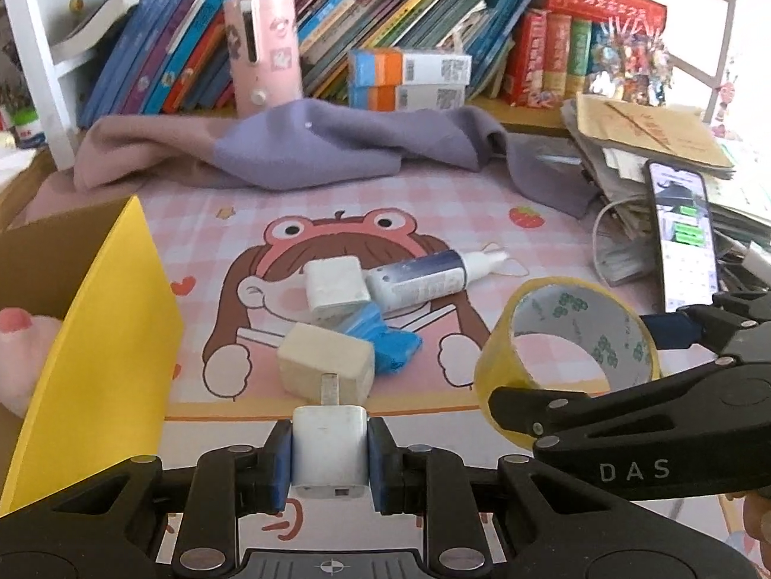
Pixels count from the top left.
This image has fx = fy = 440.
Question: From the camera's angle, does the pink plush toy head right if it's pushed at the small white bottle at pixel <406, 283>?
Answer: yes

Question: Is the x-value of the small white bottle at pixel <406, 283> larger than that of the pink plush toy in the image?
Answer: yes

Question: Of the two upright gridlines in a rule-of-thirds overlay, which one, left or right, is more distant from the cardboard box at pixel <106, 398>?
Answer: right

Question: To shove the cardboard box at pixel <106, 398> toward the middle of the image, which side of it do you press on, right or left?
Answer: left

